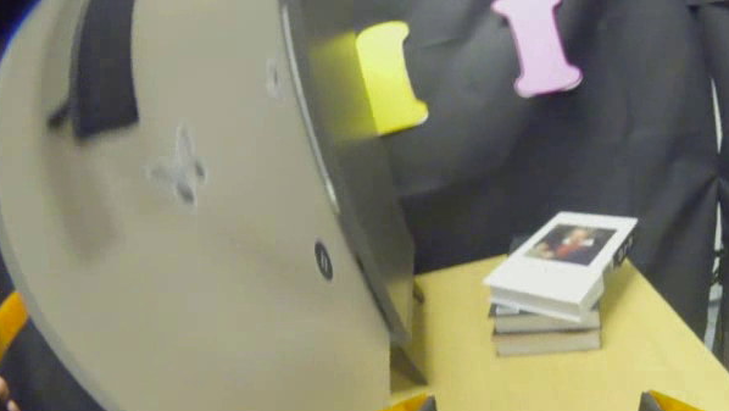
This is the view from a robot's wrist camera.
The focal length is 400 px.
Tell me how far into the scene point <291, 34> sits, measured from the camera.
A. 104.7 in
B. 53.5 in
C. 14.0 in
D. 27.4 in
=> C
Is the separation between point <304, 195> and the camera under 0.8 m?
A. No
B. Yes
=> B
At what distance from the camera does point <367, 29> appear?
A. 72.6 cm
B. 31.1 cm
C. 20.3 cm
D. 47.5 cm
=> A
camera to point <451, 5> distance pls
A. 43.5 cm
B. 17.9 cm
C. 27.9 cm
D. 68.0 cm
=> D
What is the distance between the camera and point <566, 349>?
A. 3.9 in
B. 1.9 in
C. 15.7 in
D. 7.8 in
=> C
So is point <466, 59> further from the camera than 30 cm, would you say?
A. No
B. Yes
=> B
